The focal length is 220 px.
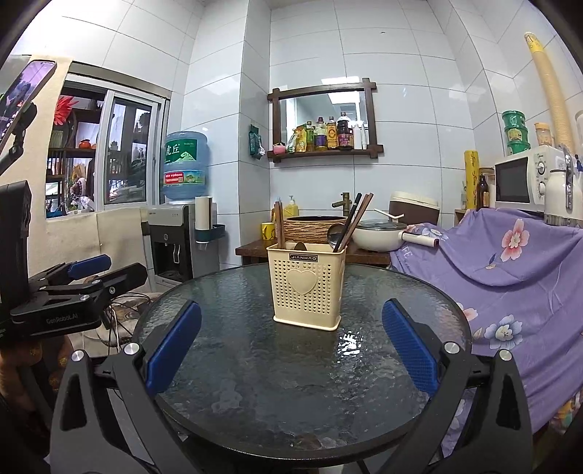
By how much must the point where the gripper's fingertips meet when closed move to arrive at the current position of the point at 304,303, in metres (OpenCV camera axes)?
(0.024, 0.093, 0.285)

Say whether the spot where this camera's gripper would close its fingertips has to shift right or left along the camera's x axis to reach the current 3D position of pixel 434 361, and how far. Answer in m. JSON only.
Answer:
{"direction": "right", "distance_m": 0.054}

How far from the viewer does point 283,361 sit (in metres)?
0.317

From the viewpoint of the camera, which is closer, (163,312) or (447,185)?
(163,312)

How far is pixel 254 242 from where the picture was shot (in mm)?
1358

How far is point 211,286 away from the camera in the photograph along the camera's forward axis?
25.15 inches

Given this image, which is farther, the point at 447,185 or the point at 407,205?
the point at 447,185

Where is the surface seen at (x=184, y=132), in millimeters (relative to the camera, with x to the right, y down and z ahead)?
(-581, -563, 1037)

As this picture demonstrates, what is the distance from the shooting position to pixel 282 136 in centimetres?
151.8

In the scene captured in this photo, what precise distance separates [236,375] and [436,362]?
30.2 cm

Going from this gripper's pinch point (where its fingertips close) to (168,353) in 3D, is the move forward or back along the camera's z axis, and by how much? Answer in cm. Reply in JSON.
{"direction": "back", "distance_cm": 5.4}

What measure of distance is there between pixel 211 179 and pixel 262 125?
0.540 meters

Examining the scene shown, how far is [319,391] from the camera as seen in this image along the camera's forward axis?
24.8 centimetres

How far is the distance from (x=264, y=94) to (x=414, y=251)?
143.6 centimetres

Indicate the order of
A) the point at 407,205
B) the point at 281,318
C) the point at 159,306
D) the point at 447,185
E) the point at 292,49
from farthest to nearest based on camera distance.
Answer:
the point at 292,49 → the point at 447,185 → the point at 407,205 → the point at 159,306 → the point at 281,318

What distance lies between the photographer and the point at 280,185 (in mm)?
1564

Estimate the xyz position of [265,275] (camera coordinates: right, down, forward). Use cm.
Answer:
(-8.7, 13.6, 75.9)

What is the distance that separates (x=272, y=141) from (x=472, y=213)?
1.381 m

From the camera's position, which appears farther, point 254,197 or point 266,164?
point 266,164

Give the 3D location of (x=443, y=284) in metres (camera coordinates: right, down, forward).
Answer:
(0.589, 0.190, 0.709)

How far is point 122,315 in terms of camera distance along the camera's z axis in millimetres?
566

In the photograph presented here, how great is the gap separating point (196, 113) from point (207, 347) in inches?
57.32

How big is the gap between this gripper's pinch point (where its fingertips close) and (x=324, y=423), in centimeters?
19.5

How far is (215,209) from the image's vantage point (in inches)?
50.41

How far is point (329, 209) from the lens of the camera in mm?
1472

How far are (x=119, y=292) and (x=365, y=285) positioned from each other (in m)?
0.617

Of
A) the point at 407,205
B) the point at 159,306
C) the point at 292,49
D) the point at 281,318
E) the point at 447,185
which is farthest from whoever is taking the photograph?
the point at 292,49
